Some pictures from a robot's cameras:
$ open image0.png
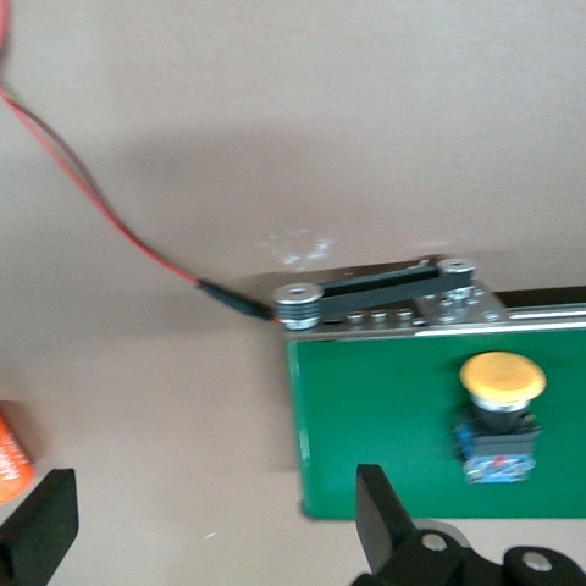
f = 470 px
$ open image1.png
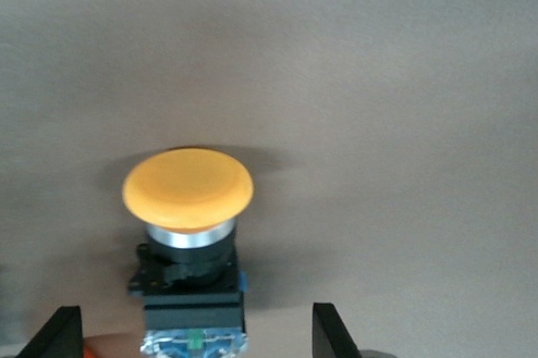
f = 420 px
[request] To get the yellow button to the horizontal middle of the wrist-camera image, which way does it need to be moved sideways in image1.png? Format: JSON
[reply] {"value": "right"}
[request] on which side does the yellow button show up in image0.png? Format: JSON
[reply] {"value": "right"}
